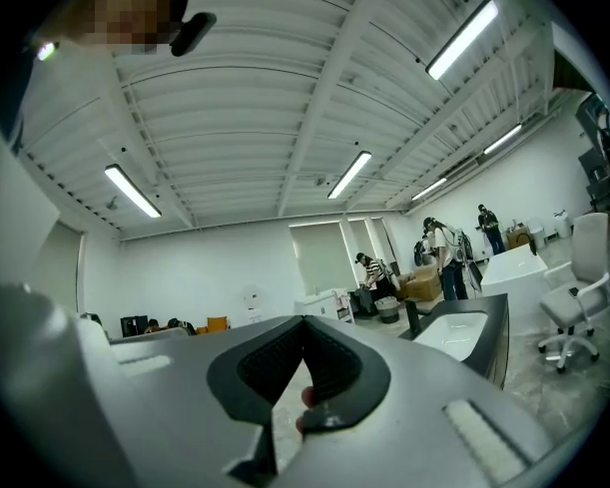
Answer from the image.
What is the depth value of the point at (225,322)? 235.4 centimeters
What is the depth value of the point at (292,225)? 359.6 centimeters
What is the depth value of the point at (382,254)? 420.1 centimeters
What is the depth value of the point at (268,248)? 320.1 centimeters
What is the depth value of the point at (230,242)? 297.6 centimeters
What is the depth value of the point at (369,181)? 297.2 centimeters
